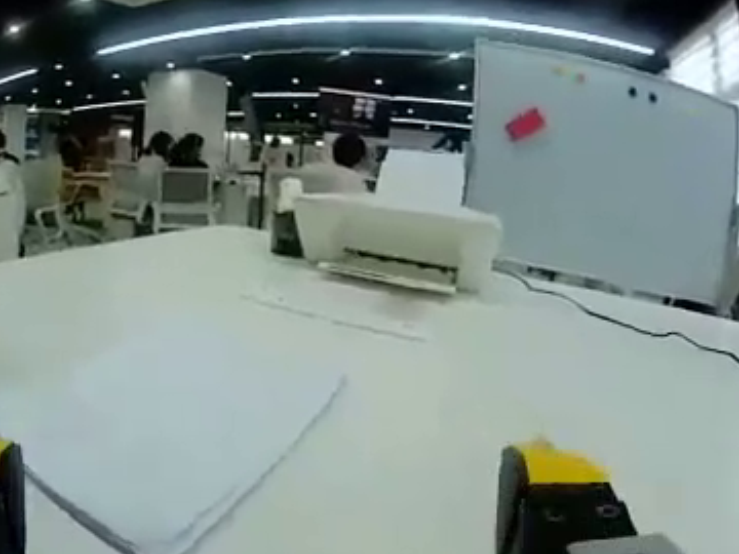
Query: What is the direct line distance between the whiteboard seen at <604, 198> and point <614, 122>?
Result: Measured in 3D, the distance from the whiteboard seen at <604, 198> to point <614, 122> is 208 millimeters.
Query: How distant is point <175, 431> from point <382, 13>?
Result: Straight-line distance, point <382, 13> to point <175, 431>: 4430 millimeters.
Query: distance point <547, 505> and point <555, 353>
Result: The segment joining point <547, 505> and point <555, 353> has a length of 543 millimeters.
